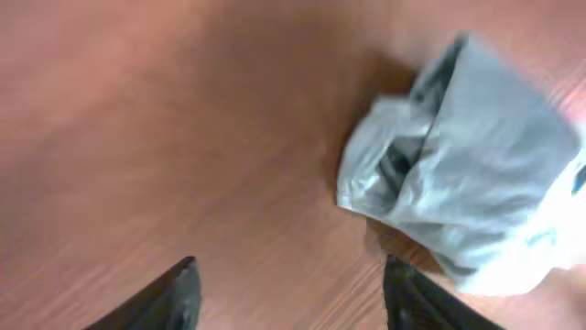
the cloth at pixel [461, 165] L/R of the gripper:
right
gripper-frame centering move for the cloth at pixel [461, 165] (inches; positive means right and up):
[4.7, -0.8]
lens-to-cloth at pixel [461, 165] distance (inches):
8.3
